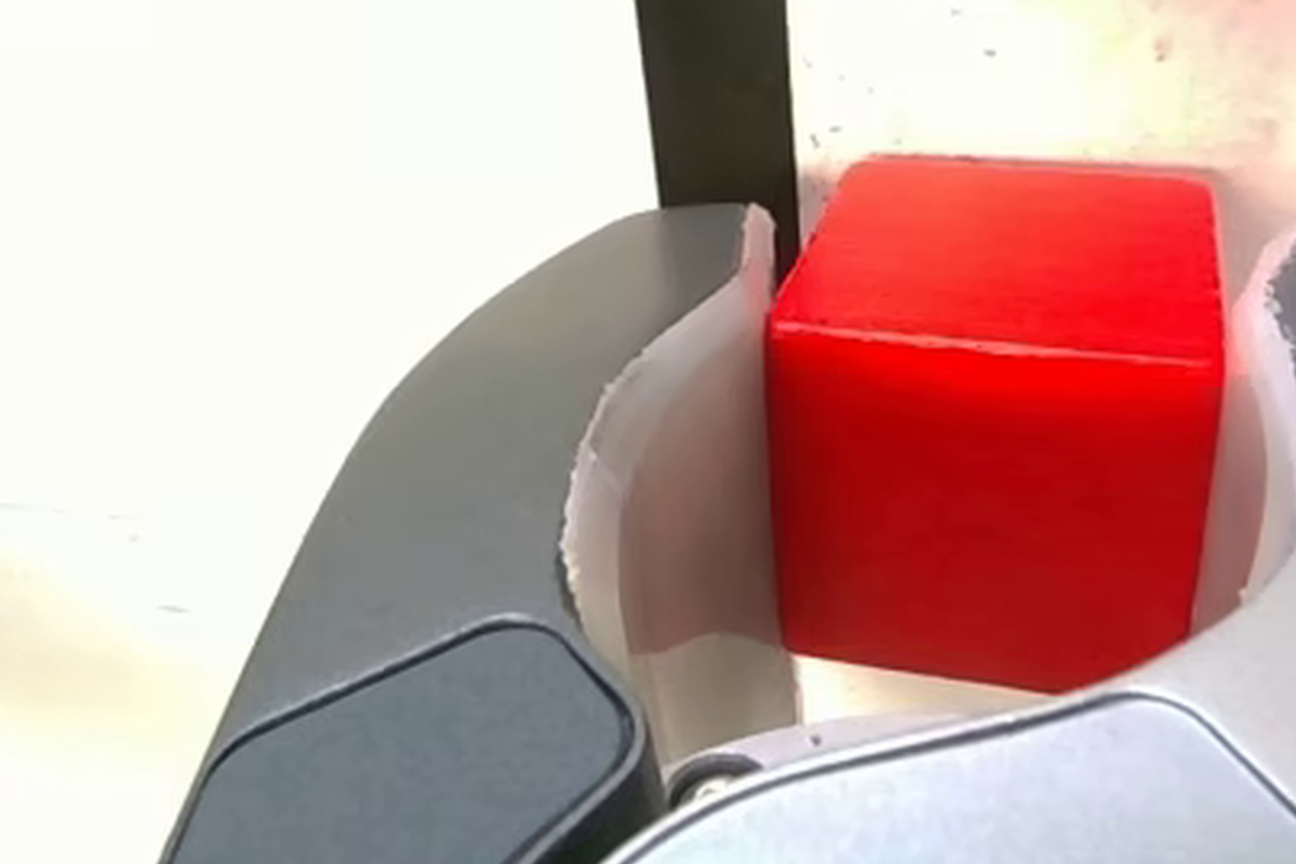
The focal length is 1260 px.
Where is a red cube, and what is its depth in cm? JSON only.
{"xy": [997, 333], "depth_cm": 11.2}
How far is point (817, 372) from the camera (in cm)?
11.6
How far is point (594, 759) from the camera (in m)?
0.068
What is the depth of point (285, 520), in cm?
20.8
